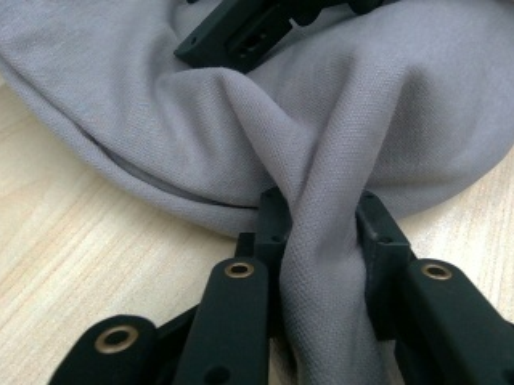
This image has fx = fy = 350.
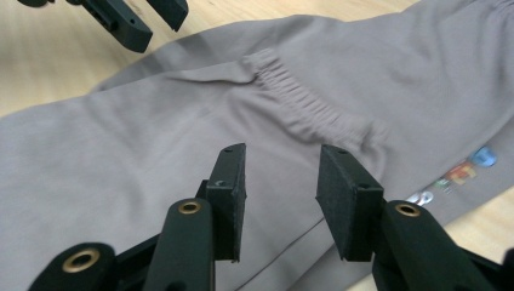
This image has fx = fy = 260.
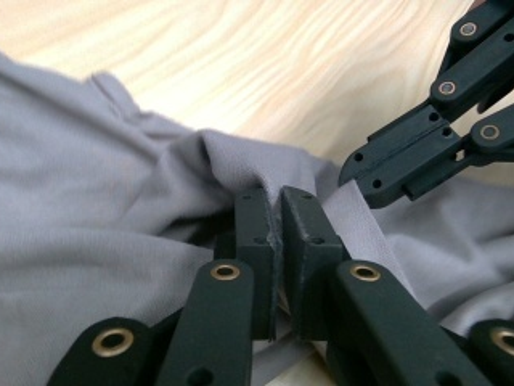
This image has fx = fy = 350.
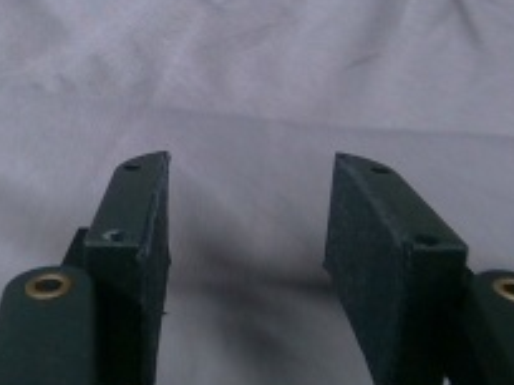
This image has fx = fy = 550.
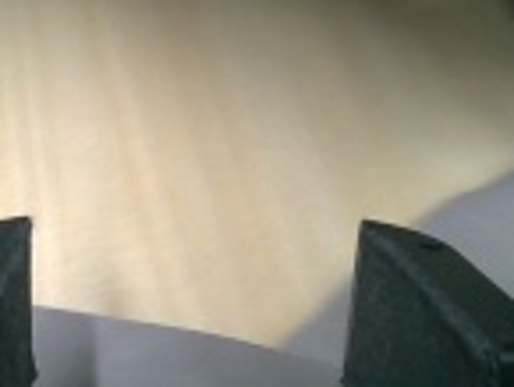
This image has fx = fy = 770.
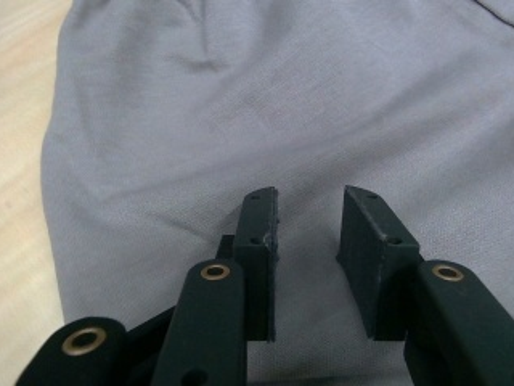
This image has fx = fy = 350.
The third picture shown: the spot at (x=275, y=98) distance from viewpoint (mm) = 205
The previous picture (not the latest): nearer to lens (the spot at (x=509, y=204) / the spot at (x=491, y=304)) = spot at (x=491, y=304)
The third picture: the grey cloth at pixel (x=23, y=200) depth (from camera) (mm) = 130
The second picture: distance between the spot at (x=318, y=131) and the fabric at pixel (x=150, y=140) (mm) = 125
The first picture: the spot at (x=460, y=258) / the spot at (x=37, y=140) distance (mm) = 159
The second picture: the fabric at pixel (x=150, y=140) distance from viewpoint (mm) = 196
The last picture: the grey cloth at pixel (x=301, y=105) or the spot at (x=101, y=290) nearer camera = spot at (x=101, y=290)
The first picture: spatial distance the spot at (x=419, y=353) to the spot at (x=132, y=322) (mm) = 53
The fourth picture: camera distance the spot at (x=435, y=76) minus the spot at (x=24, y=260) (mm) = 40
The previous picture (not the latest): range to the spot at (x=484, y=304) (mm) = 83
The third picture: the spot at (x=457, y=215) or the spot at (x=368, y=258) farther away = spot at (x=457, y=215)
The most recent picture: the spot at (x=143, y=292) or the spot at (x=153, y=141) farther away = spot at (x=153, y=141)
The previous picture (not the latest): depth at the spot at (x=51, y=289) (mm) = 156
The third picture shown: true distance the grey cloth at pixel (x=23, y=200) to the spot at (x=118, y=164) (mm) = 40
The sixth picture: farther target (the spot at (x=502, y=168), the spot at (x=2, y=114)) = spot at (x=2, y=114)
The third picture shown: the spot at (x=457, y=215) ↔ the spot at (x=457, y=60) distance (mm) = 85
